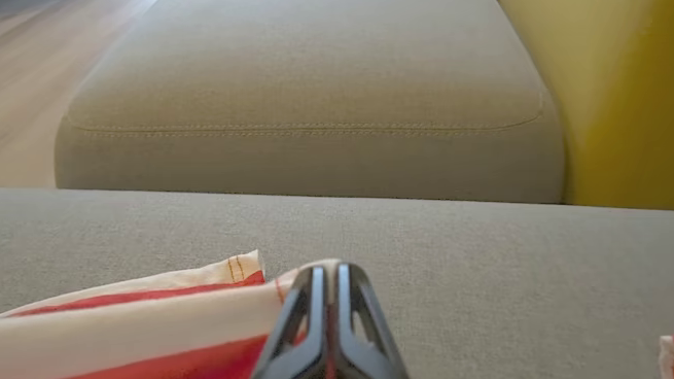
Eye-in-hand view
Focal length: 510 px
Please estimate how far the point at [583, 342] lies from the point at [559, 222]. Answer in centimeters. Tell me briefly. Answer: That's roughly 10.6 centimetres.
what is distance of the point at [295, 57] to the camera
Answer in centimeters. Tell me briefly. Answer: That's 60.1 centimetres.
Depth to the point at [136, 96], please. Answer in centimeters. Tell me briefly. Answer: 56.1 centimetres, roughly.
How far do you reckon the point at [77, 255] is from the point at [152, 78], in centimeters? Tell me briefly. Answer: Around 31.9 centimetres.
